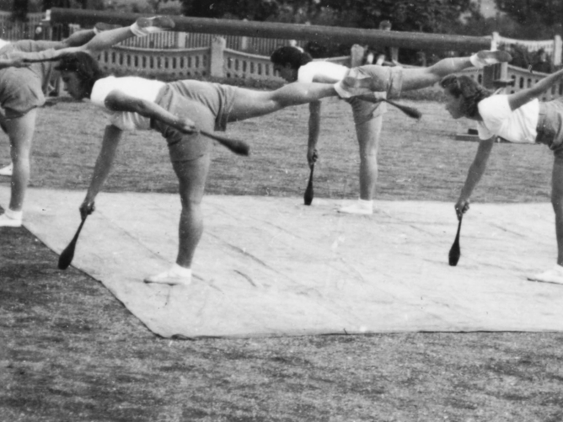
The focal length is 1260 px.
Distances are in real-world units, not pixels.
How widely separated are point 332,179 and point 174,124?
7.38 meters

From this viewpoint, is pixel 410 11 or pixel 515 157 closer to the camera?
pixel 515 157

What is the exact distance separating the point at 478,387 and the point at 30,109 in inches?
197

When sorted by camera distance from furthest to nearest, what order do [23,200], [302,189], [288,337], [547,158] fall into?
[547,158] > [302,189] > [23,200] > [288,337]

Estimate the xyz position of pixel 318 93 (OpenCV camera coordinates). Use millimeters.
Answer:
(237, -762, 8116)

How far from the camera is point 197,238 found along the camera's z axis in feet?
25.4

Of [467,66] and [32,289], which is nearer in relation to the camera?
[32,289]

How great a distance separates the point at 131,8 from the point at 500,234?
22.6 m

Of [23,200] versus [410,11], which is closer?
[23,200]

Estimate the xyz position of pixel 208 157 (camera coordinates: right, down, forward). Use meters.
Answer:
(-0.44, -0.33, 7.70)

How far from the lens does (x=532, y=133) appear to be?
8.24 m

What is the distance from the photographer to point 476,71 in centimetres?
1051

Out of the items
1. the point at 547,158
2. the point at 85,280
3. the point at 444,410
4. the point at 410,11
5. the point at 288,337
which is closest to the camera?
the point at 444,410

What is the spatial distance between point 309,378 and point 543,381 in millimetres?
1118

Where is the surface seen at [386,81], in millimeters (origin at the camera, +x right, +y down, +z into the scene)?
(747, -924, 8921)

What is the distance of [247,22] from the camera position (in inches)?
464

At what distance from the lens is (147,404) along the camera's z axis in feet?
17.6

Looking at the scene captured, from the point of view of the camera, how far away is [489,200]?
42.9 ft

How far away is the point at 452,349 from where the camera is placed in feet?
21.6

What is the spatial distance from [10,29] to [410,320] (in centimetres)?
2971

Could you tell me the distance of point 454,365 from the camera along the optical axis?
246 inches

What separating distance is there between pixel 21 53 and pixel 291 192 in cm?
460

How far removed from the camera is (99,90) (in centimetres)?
724
